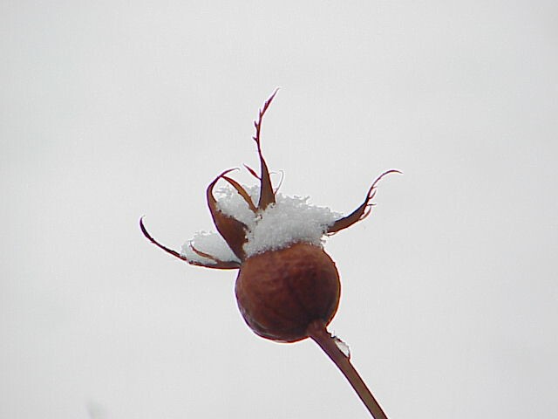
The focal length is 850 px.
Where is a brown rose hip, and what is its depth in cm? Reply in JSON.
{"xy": [288, 291], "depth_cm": 11.7}
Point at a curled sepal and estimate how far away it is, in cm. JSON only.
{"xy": [264, 169], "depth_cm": 12.3}
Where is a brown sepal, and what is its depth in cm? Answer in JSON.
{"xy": [227, 223], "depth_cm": 12.2}
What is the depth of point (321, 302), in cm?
11.7
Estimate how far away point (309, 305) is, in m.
0.117
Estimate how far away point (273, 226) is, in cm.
12.1
